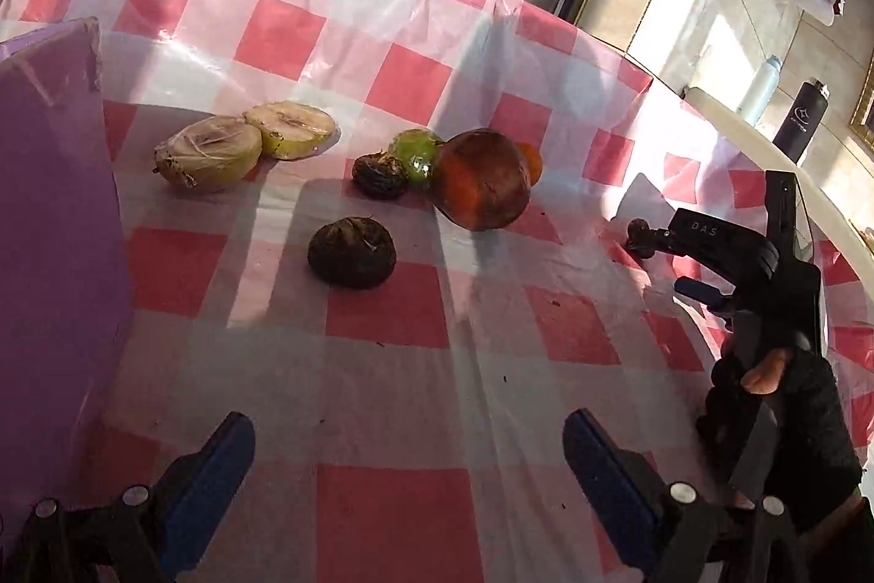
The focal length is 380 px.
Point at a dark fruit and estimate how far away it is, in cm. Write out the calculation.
Location: (351, 251)
Edge pixels: (307, 252), (395, 252)
Apparent size = 395 - 307 = 88 px
Actual size ≈ 4.1 cm
Distance = focal length × actual size / apparent size = 380 × 4.1 / 88 = 17.7 cm
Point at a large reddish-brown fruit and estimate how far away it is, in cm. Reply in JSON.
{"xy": [481, 177], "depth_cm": 20.6}
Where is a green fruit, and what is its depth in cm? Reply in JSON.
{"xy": [416, 146], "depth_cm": 25.1}
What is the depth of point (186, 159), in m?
0.17
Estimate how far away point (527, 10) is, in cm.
22.7
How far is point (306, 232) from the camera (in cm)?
19.8
